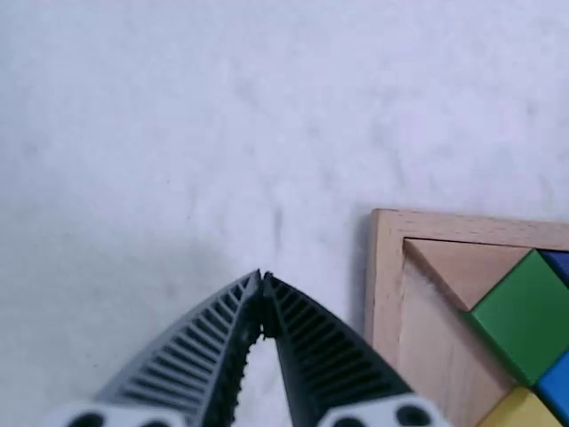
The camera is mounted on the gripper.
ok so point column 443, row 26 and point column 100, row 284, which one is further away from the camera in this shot point column 443, row 26
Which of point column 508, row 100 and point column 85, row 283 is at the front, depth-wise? point column 85, row 283
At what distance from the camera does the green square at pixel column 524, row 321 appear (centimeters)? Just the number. 14.1
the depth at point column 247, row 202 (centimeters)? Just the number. 14.5
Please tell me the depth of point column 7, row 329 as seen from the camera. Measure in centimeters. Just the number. 13.2
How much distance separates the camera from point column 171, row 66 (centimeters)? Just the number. 14.5
